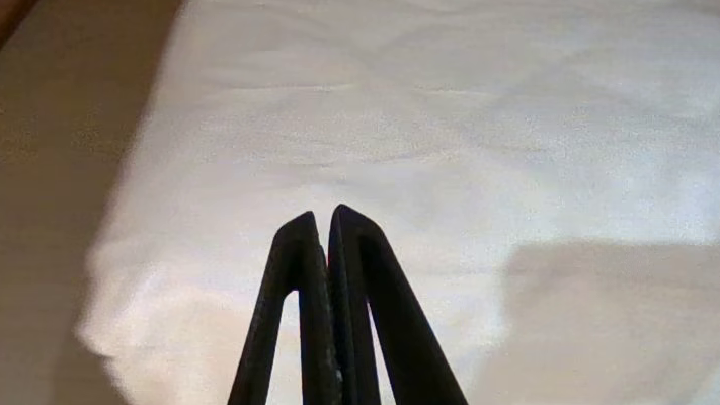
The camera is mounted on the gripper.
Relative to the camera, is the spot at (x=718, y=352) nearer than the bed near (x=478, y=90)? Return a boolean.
True
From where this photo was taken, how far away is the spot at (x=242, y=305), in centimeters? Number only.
36.4
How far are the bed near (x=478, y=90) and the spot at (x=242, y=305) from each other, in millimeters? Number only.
227
